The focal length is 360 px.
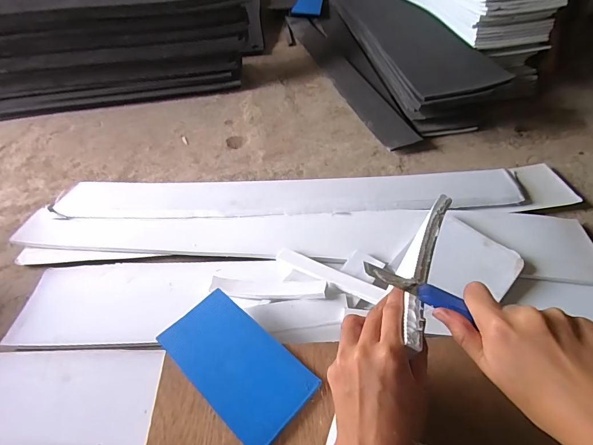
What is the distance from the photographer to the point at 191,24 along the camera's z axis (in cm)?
142.7

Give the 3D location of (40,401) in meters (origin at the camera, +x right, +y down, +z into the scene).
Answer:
(-0.454, 0.318, 0.642)

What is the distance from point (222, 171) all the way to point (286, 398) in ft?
2.65

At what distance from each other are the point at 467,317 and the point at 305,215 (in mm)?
730

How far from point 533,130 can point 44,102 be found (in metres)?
1.88

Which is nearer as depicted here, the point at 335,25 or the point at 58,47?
the point at 58,47

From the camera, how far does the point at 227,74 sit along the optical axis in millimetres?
1526

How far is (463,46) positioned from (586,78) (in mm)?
522

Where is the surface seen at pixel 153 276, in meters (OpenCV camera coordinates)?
(-0.360, 0.135, 0.908)

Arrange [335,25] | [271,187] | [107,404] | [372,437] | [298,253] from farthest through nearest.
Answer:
[335,25]
[271,187]
[298,253]
[107,404]
[372,437]

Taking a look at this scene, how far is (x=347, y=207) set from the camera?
100.2 centimetres

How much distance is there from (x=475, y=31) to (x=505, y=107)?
0.28m

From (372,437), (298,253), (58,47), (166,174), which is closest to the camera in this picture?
(372,437)

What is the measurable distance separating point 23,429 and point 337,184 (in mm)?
893

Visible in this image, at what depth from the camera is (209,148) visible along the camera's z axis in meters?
1.33

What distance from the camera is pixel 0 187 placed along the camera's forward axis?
122.7 cm

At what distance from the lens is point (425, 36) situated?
144.0cm

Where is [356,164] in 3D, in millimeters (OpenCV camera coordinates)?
(196, -189, 1176)

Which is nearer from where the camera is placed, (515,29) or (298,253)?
(298,253)

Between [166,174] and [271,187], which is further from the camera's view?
[166,174]

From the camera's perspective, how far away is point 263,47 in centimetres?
191.6

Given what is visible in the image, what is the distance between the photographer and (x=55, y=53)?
1410 mm

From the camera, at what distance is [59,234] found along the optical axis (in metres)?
1.01
